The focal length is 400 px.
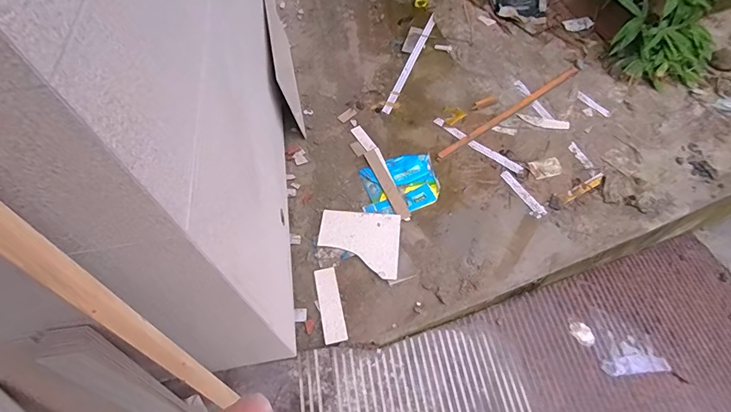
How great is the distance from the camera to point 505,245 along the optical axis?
1.623 meters

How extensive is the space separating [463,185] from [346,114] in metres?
0.709

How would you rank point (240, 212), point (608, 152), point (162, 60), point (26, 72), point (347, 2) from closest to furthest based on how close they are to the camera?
point (26, 72)
point (162, 60)
point (240, 212)
point (608, 152)
point (347, 2)

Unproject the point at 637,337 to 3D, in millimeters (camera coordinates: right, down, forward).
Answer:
(1126, 544, 1653)

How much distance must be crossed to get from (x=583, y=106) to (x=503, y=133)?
449 millimetres

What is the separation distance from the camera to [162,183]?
23.21 inches

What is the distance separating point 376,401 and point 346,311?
1.057ft

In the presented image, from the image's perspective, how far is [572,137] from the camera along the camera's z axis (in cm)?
192.2

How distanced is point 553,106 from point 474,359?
1318 millimetres

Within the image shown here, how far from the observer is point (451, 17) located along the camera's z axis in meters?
2.443

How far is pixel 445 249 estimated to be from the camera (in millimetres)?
1639

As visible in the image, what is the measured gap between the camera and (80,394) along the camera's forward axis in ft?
3.547

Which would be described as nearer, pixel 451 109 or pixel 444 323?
pixel 444 323

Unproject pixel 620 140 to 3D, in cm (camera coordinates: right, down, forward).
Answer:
(121.7, -31.5, 191.0)

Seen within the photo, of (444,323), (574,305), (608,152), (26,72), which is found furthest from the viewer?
(608,152)

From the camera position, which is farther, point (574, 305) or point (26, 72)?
point (574, 305)

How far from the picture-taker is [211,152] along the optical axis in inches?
33.36

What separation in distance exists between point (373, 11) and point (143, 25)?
2131 millimetres

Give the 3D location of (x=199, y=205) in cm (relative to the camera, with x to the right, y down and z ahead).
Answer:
(-30.2, 0.0, 72.6)

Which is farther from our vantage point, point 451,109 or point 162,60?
point 451,109

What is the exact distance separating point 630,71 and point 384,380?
199.8 centimetres

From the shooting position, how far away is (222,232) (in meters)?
0.852

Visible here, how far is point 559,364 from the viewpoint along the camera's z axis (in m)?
1.513
